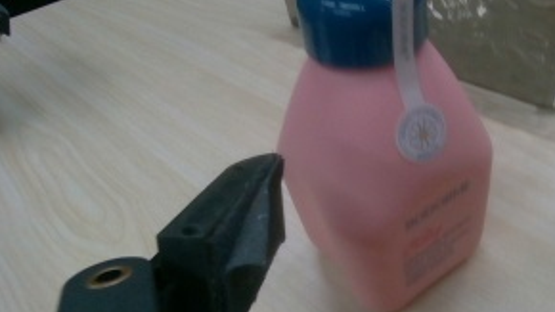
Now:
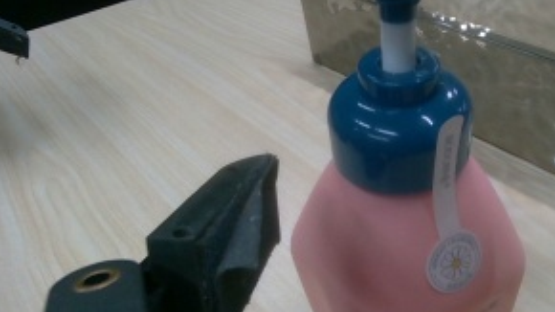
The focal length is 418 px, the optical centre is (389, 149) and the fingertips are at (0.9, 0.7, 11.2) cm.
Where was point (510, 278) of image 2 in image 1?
[478, 161]
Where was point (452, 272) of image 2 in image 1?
[420, 143]
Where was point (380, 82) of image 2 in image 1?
out of view
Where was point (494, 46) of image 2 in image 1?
out of view
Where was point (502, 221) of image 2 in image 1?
[464, 104]
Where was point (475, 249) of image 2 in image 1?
[440, 123]
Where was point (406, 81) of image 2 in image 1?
out of view
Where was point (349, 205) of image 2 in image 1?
[324, 90]
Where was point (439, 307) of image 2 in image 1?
[411, 178]
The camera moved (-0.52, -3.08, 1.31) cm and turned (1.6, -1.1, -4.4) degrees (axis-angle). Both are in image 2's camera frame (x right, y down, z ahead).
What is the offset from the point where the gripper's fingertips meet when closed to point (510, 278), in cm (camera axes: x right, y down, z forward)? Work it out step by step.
Match in image 1: (478, 161)
Lens distortion: small
Corrected for the turn = (478, 161) rotated by (-1.6, 1.1, 4.4) degrees = (485, 180)
Parallax in y = 180 - 278 = -98 px
Pixels from centre = 180 - 149 = 31 px
Depth = (focal length · move down - pixels from centre · move ahead) / parallax = (418 · (-3.08) - 31 · 1.31) / (-98) = (-1287.44 - 40.61) / (-98) = -1328.05 / (-98) = 13.6 cm
Right of the camera = (x - centre x) · depth / focal length = (510 - 389) · 13.6 / 418 = 3.9 cm
Down from the camera = (y - centre y) · depth / focal length = (278 - 149) · 13.6 / 418 = 4.2 cm
From the fingertips = (right, down, depth) - fingertips = (3.9, 4.2, 13.6) - (0.9, 0.7, 11.2) = (3.0, 3.5, 2.4) cm
Between the fingers? no
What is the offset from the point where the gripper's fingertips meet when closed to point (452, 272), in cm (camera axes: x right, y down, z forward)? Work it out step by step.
Match in image 1: (420, 143)
Lens distortion: small
Corrected for the turn = (420, 143) rotated by (-1.6, 1.1, 4.4) degrees = (428, 157)
Parallax in y = 157 - 272 = -115 px
Pixels from centre = 157 - 149 = 8 px
Depth = (focal length · move down - pixels from centre · move ahead) / parallax = (418 · (-3.08) - 8 · 1.31) / (-115) = (-1287.44 - 10.48) / (-115) = -1297.92 / (-115) = 11.3 cm
Right of the camera = (x - centre x) · depth / focal length = (452 - 389) · 11.3 / 418 = 1.7 cm
Down from the camera = (y - centre y) · depth / focal length = (272 - 149) · 11.3 / 418 = 3.3 cm
From the fingertips = (right, down, depth) - fingertips = (1.7, 3.3, 11.3) - (0.9, 0.7, 11.2) = (0.8, 2.6, 0.1) cm
Between the fingers? no
